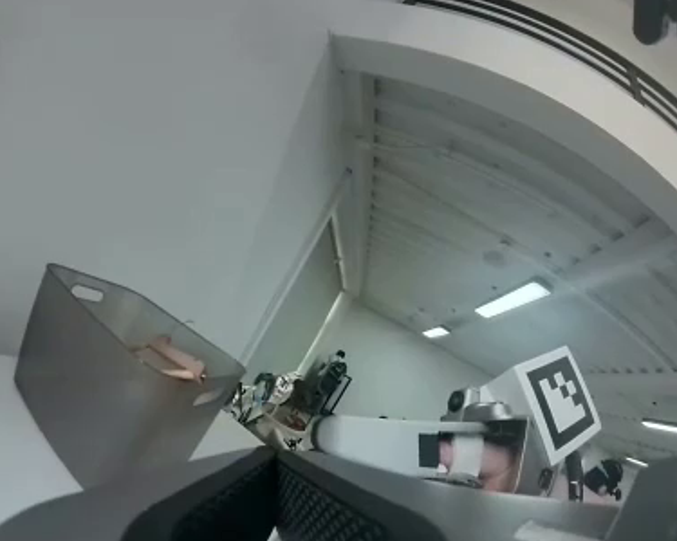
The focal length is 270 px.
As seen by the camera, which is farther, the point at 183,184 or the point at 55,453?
the point at 183,184

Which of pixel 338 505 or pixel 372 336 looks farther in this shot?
pixel 372 336

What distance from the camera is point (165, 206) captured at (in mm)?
734

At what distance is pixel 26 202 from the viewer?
0.337m

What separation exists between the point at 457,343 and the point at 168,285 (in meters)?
5.079

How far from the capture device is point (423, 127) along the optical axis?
5.955 ft

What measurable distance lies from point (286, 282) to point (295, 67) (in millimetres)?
1321

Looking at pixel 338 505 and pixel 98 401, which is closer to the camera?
pixel 338 505

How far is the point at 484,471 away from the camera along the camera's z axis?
0.480ft

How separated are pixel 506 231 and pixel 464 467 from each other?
252.9 cm

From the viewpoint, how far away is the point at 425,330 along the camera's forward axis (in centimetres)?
502.9

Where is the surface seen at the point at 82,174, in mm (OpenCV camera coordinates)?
(-559, -254, 448)

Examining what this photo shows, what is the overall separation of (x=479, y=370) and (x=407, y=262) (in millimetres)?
3245

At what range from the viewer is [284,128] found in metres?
1.185

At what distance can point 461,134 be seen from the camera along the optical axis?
1.711 meters

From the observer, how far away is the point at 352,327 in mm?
5390

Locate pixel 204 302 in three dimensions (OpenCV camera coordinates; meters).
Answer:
(-0.597, 0.131, 1.121)

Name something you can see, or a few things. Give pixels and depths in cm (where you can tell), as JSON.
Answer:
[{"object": "hanger", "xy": [168, 361]}, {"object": "container", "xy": [120, 386], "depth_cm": 22.0}]
